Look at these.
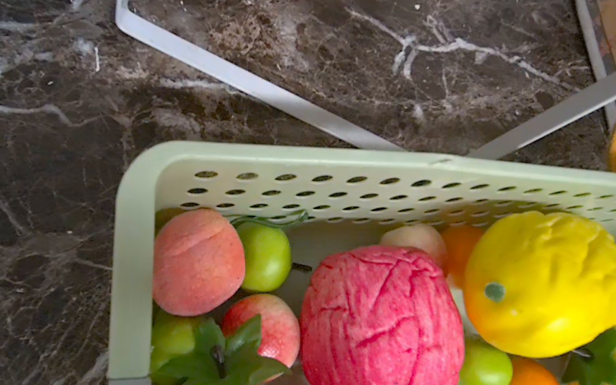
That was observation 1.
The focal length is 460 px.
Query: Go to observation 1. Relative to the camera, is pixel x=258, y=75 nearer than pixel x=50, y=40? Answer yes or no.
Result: No.
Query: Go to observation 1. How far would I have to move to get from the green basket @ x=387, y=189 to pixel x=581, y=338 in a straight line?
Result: 8.8 cm.
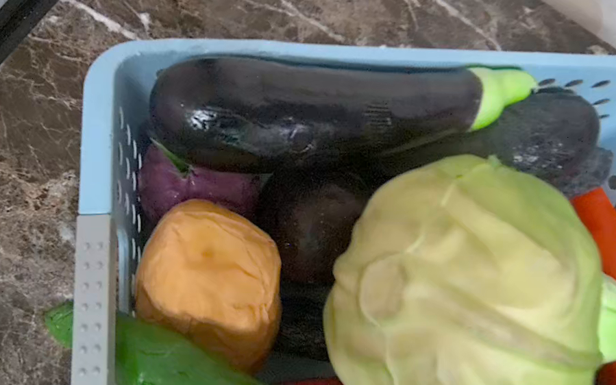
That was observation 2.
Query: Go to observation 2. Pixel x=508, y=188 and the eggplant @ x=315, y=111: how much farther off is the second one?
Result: 2.7 cm.
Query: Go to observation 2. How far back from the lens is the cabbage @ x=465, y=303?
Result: 13.4 cm.
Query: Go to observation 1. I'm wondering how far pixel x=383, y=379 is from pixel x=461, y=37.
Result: 24.3 cm.
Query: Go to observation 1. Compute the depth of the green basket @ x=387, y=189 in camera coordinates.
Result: 19.5 cm.
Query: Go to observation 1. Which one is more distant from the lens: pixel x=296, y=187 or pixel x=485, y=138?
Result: Pixel x=485, y=138.
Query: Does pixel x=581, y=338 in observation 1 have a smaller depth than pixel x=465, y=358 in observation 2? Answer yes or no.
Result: No.
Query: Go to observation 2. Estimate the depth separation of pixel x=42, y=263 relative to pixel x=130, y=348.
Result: 6.6 cm.
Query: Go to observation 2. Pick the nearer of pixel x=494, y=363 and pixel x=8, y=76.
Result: Pixel x=494, y=363.
